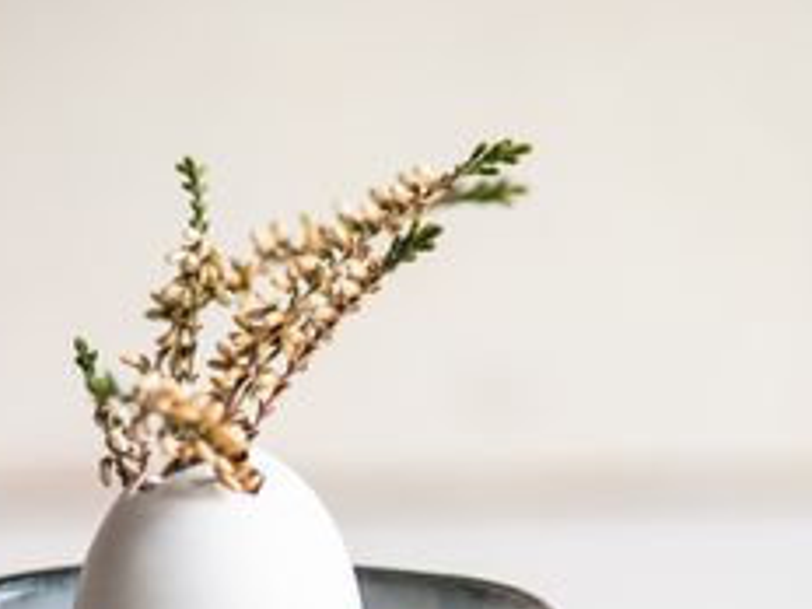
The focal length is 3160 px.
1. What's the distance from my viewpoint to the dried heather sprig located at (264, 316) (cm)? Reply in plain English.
The range from the camera to the dried heather sprig located at (264, 316) is 48.1 centimeters.
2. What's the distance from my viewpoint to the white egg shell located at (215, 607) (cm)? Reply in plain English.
The range from the camera to the white egg shell located at (215, 607) is 47.6 centimeters.
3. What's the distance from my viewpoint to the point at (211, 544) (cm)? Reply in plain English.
The range from the camera to the point at (211, 544) is 47.9 centimeters.
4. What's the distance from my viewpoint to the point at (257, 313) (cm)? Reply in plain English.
The range from the camera to the point at (257, 313) is 48.0 centimeters.
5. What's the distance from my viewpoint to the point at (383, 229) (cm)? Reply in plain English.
The range from the camera to the point at (383, 229) is 48.0 centimeters.
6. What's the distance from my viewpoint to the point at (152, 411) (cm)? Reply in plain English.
The range from the camera to the point at (152, 411) is 45.8 centimeters.
